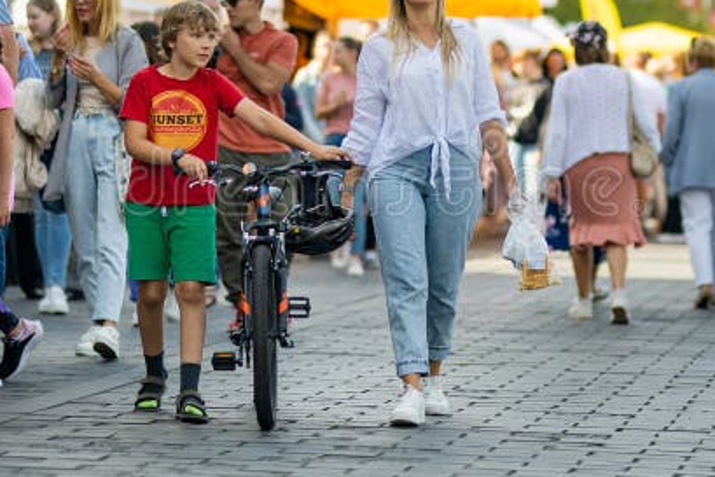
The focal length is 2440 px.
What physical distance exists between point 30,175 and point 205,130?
3.86 m

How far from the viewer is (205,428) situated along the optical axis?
916 cm

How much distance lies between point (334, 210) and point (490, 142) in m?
0.71

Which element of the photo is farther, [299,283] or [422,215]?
[299,283]

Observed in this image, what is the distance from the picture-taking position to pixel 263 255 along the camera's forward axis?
30.5 feet

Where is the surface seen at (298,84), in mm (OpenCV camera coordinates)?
(-560, -1448, 22912)

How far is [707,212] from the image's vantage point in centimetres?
1597

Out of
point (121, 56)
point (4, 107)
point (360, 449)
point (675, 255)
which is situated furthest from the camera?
point (675, 255)

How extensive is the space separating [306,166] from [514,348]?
3335 mm

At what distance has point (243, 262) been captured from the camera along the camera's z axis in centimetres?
942

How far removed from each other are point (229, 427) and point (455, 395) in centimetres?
149

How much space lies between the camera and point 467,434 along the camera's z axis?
356 inches

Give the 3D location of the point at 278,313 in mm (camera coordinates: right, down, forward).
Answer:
(-298, 285, 9251)

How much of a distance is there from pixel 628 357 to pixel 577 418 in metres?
2.81

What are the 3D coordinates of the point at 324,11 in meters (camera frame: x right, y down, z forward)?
(-0.32, -2.16, 23.09)

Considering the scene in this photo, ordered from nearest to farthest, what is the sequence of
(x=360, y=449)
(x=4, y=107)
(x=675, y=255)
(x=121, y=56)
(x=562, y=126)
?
(x=360, y=449) < (x=4, y=107) < (x=121, y=56) < (x=562, y=126) < (x=675, y=255)

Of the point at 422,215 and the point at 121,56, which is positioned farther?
the point at 121,56

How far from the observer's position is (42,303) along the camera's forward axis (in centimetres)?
1487

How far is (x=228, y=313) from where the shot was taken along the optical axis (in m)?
15.0

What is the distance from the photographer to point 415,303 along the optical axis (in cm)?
938

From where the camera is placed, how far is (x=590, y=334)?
13.8m

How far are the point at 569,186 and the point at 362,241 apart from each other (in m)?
4.34

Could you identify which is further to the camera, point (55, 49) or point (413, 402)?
point (55, 49)
